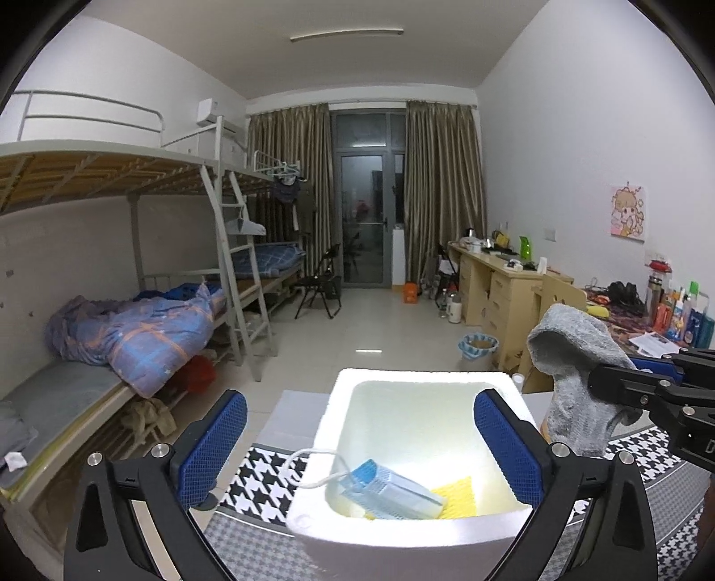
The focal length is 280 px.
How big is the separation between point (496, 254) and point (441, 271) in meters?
0.753

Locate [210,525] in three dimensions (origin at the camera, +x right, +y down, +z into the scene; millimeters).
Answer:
(-174, 251, 212)

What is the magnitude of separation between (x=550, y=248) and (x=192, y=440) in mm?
2461

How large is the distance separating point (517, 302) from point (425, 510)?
5.690 feet

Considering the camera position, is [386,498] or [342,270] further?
[342,270]

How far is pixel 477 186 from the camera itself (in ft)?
10.450

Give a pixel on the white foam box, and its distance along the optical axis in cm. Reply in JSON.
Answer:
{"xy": [402, 532], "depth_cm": 10.9}

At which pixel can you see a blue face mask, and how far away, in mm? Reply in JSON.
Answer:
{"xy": [393, 489], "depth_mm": 169}

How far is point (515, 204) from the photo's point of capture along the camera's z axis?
240.3cm

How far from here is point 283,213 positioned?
3.526 m

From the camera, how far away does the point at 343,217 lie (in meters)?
3.710

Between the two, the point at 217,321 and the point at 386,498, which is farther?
the point at 217,321

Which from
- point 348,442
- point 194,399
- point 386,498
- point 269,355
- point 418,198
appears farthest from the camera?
point 418,198

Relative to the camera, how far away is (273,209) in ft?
11.580

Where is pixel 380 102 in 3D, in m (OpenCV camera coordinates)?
(0.286, -2.896, 3.013)

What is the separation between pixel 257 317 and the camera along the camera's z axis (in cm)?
216.4

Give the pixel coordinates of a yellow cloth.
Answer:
(455,489)

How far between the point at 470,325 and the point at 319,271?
1.884 m

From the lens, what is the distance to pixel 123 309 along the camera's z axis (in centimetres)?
119.6

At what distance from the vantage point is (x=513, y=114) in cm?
199.7
